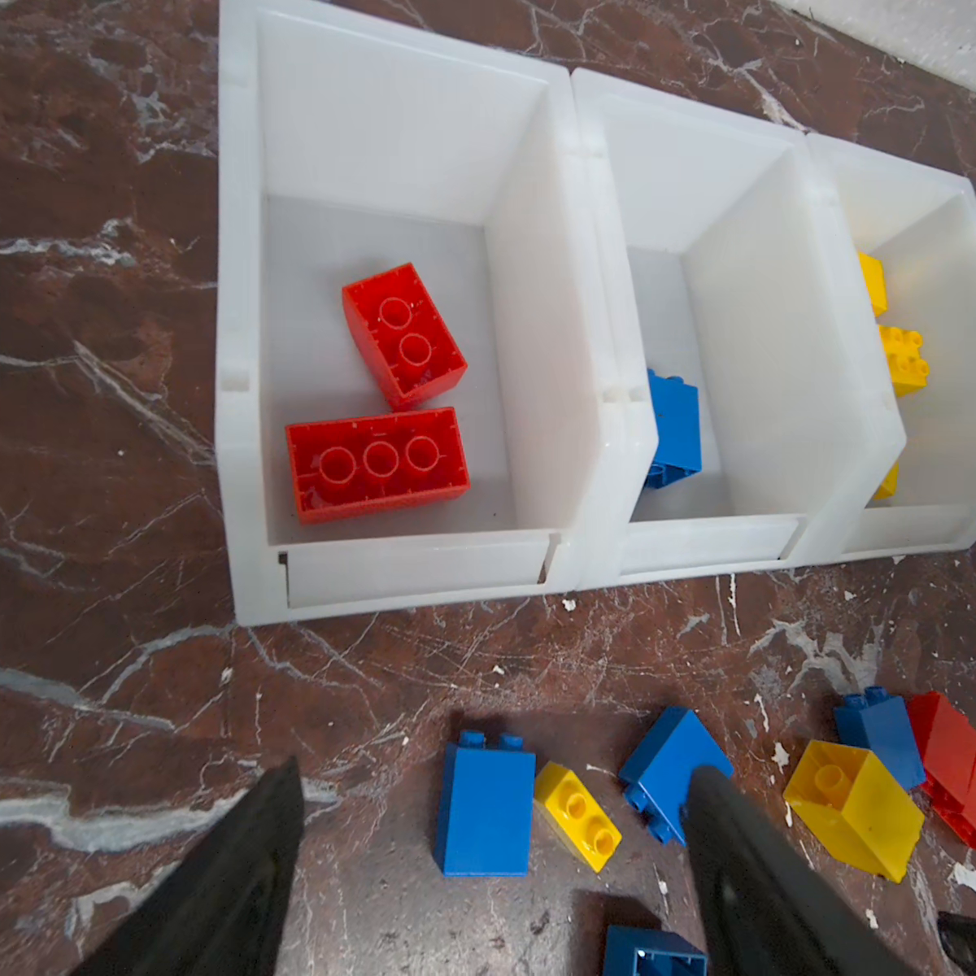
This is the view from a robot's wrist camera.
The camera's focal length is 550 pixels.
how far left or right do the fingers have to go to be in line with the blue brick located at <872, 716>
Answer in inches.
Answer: 7.3 in right
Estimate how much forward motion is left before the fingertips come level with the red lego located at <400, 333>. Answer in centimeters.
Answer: 16.0 cm
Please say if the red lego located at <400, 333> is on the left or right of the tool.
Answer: Left
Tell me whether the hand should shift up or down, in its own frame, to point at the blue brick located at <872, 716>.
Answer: Down
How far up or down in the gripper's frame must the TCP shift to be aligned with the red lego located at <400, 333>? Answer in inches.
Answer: 1.6 in up
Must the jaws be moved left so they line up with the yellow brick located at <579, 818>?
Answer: No
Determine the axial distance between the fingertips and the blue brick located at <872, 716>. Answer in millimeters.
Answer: 128 mm
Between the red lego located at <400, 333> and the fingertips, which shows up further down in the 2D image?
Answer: The fingertips
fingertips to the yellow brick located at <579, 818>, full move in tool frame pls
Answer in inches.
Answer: 1.3 in right, 4.0 in down, 2.5 in forward
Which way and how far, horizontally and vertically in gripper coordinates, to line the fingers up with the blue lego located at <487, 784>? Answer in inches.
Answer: 0.1 in left, 3.6 in down
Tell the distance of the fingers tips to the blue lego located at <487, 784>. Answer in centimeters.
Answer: 11.4 cm
